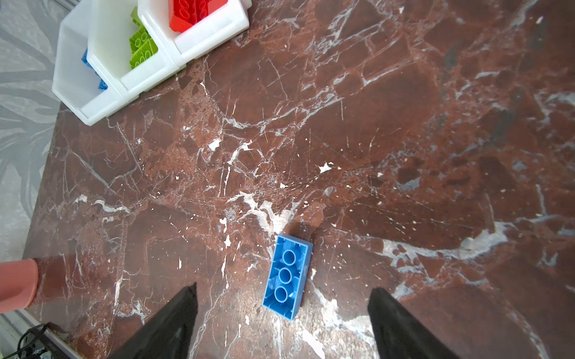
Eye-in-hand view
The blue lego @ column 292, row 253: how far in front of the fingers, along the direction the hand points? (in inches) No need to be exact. Around 3 in to go.
